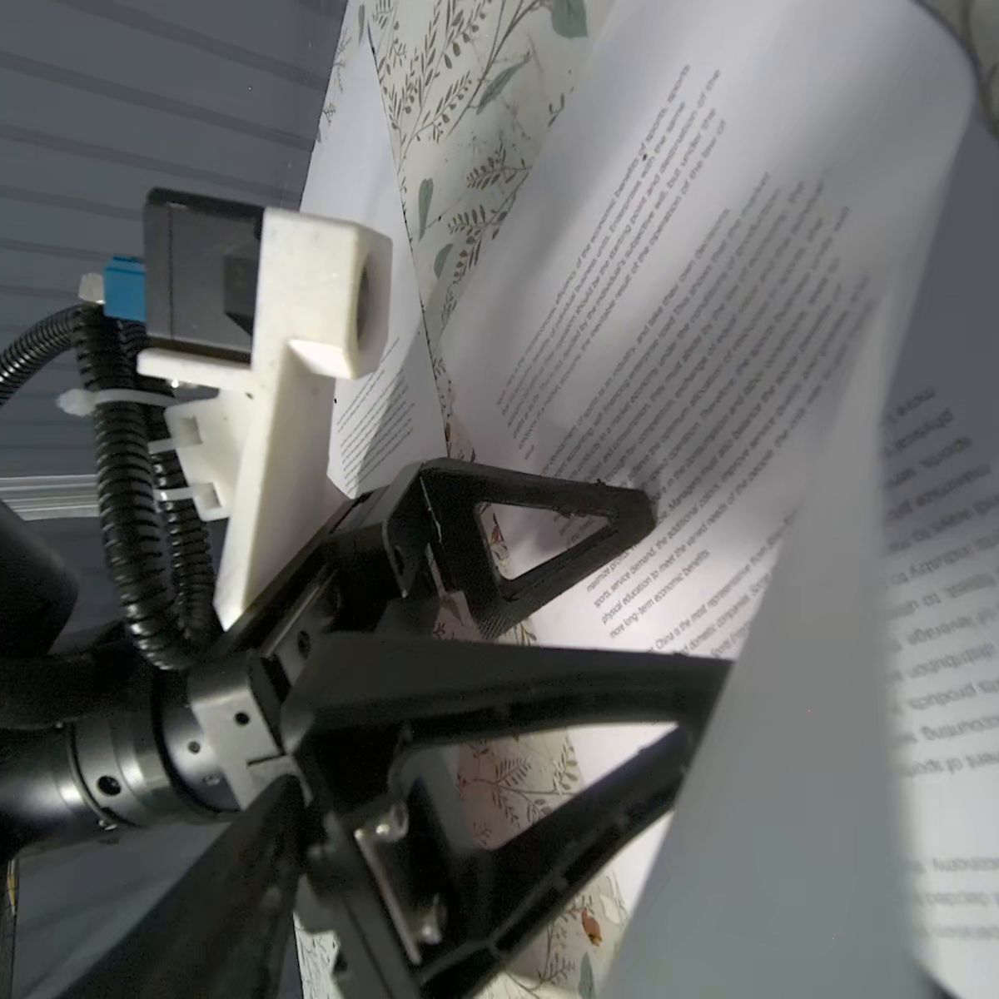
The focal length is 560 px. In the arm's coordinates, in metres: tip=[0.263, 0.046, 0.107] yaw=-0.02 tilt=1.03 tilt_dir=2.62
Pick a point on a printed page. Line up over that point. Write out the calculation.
Printed page: at (375, 397)
Going straight down, the gripper lands at: (505, 806)
Error right in the image ~ -0.313 m
Error up in the image ~ 0.097 m
Image right, in the arm's axes = (cos(yaw), sin(yaw)) = (cos(-0.02), sin(-0.02)) = (1.000, -0.020)
Image up, in the arm's axes = (-sin(yaw), cos(yaw)) = (0.020, 1.000)
Move = error right * image right + error up * image up = -0.313 * (1.000, -0.020) + 0.097 * (0.020, 1.000) = (-0.311, 0.103) m
New position = tip + move = (0.263, 0.046) + (-0.311, 0.103) = (-0.048, 0.149) m
Distance to move = sqrt((-0.311)**2 + 0.103**2) = 0.328 m
Lined up before moving (within 0.02 m)? 0.328 >= 0.02, so no
